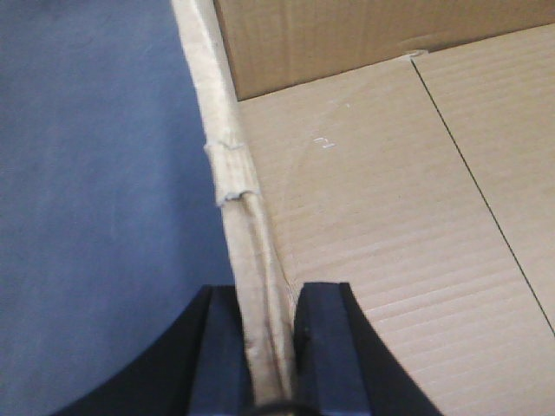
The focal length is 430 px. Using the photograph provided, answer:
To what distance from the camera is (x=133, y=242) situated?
476 millimetres

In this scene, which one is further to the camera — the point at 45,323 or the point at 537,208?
the point at 45,323

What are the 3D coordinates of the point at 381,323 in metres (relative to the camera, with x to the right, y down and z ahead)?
(0.069, 0.082, 0.261)

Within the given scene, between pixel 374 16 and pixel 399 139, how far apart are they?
8.7 cm

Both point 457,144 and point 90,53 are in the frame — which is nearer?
point 457,144

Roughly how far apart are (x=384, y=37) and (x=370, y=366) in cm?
28.4

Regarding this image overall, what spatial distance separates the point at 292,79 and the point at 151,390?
0.287m

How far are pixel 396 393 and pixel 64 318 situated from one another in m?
0.452

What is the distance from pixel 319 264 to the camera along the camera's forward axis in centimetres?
27.9

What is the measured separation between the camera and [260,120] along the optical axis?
33.2 centimetres

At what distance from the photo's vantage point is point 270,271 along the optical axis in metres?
0.092

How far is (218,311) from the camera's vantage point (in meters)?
0.095

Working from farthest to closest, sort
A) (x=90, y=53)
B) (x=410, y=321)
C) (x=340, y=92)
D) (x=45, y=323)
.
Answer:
(x=90, y=53) > (x=45, y=323) > (x=340, y=92) > (x=410, y=321)

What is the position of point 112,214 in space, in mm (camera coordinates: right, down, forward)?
(-180, 29, 496)

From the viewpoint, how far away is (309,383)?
0.242 feet

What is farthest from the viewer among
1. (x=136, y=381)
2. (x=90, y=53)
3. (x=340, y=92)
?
(x=90, y=53)

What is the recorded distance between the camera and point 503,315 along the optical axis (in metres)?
0.261

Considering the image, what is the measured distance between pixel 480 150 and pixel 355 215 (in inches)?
4.03

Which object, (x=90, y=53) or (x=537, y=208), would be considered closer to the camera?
(x=537, y=208)

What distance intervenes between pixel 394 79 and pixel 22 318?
0.432m

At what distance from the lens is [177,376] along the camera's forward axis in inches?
2.76

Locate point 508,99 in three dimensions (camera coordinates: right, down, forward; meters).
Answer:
(0.177, -0.067, 0.317)

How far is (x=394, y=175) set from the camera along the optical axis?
0.300 metres
